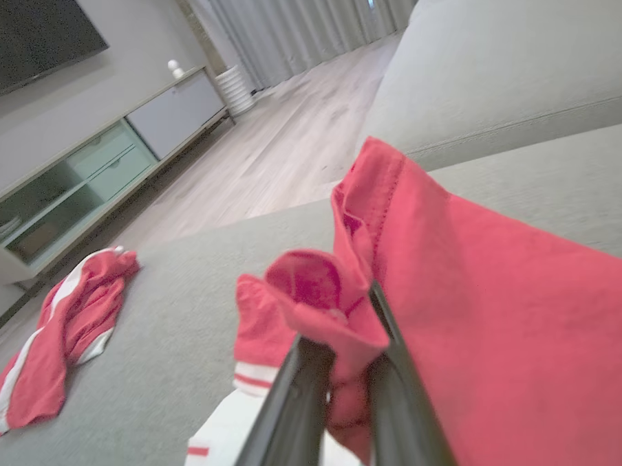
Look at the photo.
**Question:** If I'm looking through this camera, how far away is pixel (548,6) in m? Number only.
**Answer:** 0.60

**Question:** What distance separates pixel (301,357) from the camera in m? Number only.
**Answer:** 0.07

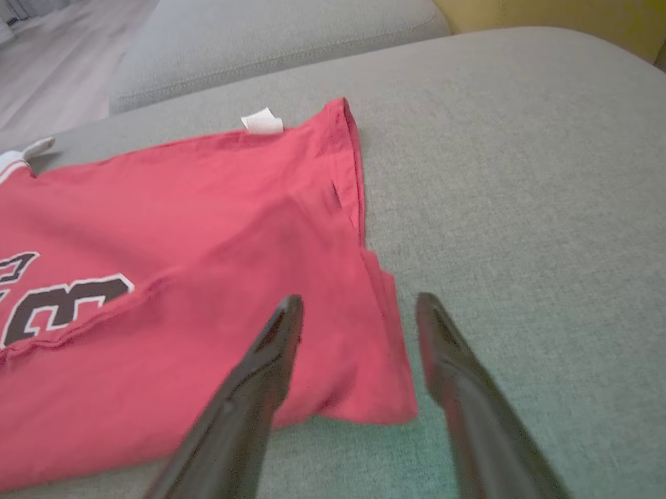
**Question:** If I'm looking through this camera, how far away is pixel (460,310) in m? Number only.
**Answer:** 0.16

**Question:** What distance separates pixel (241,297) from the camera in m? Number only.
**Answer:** 0.15

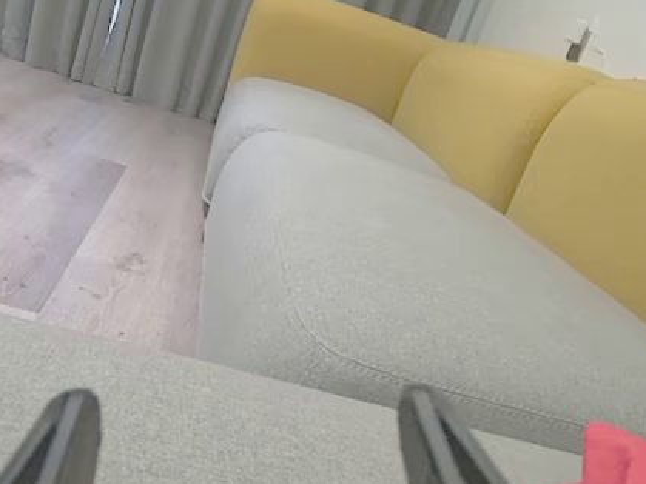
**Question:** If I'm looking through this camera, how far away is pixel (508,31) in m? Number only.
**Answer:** 3.01

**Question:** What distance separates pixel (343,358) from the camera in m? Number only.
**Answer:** 0.62

